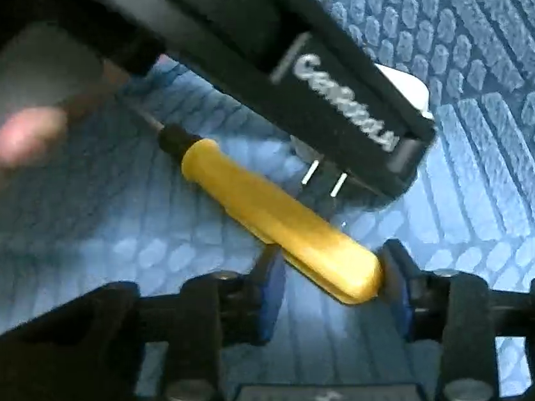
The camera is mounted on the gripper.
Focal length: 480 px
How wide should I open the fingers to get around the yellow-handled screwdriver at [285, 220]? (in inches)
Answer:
0.8 inches
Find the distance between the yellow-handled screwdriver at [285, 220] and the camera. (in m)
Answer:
0.165 metres
